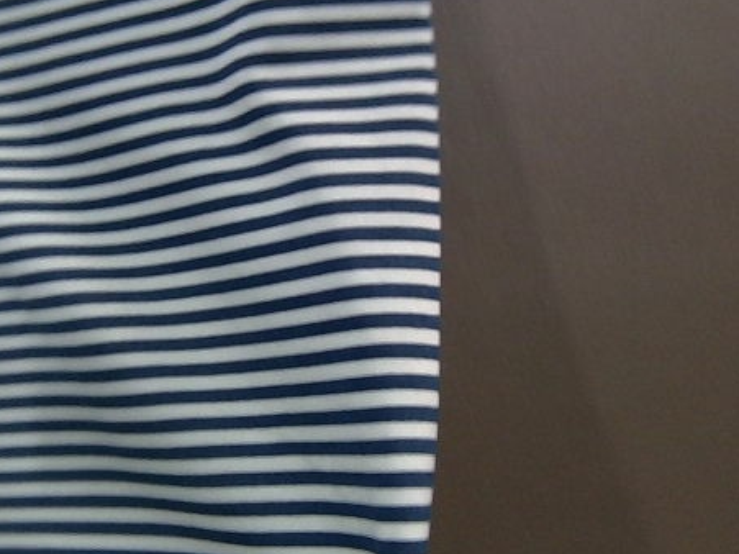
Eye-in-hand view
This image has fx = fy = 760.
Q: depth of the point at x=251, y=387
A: around 191 mm
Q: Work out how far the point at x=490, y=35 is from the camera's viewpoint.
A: around 194 mm
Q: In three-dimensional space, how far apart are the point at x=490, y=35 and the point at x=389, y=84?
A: around 28 mm
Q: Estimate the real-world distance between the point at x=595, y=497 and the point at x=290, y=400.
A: around 80 mm
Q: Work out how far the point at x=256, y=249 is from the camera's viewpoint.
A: around 195 mm
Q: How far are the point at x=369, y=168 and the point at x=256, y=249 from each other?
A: around 36 mm
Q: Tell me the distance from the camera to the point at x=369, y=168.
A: around 193 mm
